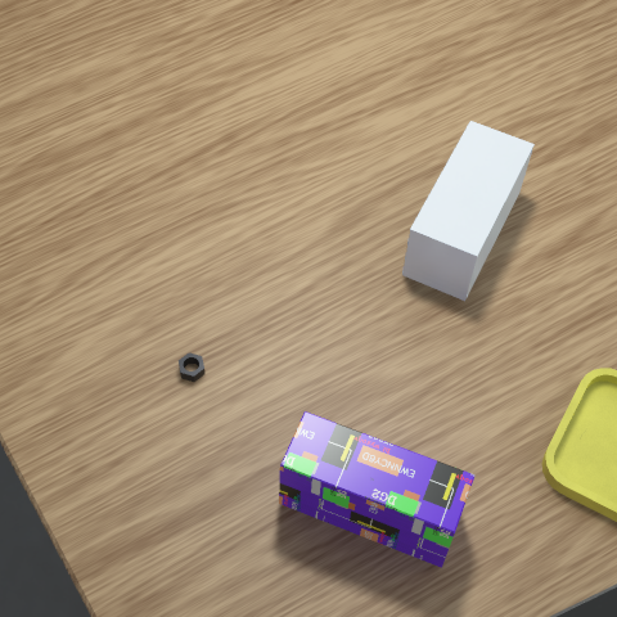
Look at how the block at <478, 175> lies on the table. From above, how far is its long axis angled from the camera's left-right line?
Approx. 64°.
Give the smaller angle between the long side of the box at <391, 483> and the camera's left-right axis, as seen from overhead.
Approx. 22°.
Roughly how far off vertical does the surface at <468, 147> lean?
Approx. 90°.
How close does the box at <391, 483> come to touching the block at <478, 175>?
Approx. 5.9 inches.
